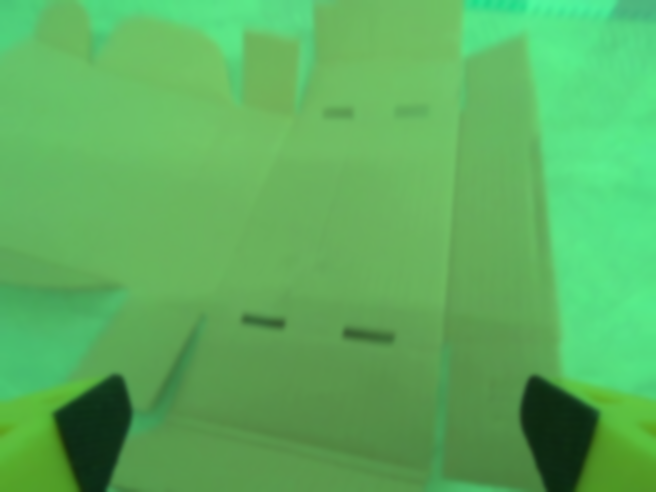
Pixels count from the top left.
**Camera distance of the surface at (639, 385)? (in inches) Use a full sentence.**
The surface at (639, 385) is at a depth of 6.8 inches.

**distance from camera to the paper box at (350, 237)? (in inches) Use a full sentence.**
The camera is separated from the paper box at (350, 237) by 8.2 inches.

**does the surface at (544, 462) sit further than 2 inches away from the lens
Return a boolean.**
true

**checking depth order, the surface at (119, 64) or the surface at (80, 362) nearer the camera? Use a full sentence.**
Between the surface at (119, 64) and the surface at (80, 362), the one that comes first in depth is the surface at (80, 362).

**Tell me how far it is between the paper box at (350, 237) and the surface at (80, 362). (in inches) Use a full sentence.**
In the real scene, the paper box at (350, 237) and the surface at (80, 362) are separated by 5.2 inches, point to point.

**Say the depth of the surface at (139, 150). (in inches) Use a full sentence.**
From the lens, the surface at (139, 150) is about 9.3 inches away.

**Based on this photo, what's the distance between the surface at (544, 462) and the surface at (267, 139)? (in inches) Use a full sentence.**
The estimated distance from the surface at (267, 139) to the surface at (544, 462) is 8.4 inches.

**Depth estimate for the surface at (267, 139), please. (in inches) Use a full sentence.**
The depth of the surface at (267, 139) is 9.7 inches.

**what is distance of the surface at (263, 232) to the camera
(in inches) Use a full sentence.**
Along the camera's viewing axis, the surface at (263, 232) is 8.1 inches out.

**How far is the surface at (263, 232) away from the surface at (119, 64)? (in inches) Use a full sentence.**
Measured point to point, the surface at (263, 232) and the surface at (119, 64) are 7.3 inches apart.

